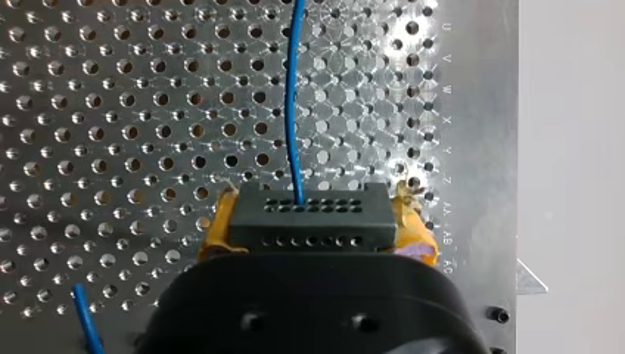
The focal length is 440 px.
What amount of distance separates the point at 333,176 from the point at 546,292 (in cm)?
18.4

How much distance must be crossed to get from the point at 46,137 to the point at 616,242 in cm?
38.8

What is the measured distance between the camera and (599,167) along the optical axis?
0.308m

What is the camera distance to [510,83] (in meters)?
0.292

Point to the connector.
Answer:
(310, 216)

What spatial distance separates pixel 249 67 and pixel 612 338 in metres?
0.337

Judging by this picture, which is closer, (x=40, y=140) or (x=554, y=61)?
(x=40, y=140)

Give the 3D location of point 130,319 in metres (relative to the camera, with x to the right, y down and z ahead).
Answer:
(-0.116, 0.088, 0.285)

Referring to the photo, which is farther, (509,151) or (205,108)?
(509,151)

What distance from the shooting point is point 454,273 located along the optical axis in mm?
302

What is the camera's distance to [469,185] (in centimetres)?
29.7

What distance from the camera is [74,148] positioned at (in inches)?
10.67

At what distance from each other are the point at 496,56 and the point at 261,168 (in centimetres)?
16.9

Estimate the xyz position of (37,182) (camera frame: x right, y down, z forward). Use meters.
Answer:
(-0.167, 0.000, 0.271)

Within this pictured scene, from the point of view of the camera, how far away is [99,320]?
0.930 feet

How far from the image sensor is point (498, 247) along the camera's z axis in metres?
0.303

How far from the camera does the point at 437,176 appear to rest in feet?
0.964
